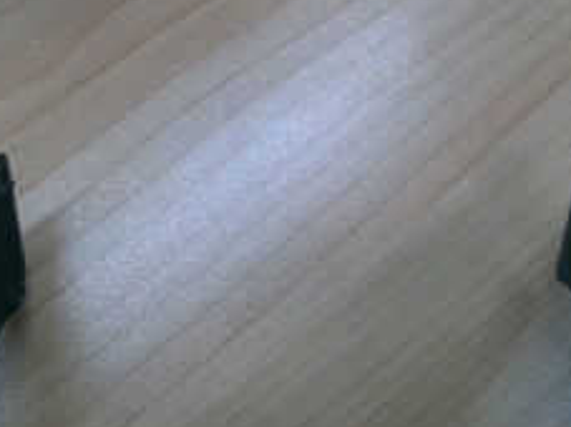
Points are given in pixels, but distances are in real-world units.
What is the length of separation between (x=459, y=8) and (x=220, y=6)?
57 mm

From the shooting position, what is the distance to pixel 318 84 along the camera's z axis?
11.9 centimetres

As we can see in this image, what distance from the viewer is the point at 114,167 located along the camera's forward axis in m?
0.107

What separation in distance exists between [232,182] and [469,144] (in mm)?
51

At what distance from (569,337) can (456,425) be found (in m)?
0.028

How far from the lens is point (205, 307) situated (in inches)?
3.97

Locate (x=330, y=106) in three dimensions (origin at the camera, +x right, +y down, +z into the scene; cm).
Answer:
(1.0, -2.3, 11.7)

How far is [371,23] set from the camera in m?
0.126

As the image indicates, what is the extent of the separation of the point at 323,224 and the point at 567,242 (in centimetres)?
4.2

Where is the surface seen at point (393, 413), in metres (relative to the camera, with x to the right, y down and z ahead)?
(0.019, 0.035, 0.099)

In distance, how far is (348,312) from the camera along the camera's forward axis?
0.341ft

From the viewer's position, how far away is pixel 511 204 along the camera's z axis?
0.115 m

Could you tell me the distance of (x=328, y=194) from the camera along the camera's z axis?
0.111 metres

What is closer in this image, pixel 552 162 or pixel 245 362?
pixel 245 362

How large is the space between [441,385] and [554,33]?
0.087m

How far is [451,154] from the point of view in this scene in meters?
0.117

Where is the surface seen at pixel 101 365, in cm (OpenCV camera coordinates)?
(-3.2, 2.7, 9.6)

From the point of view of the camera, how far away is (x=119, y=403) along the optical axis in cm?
9.4

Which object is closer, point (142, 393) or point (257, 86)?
point (142, 393)
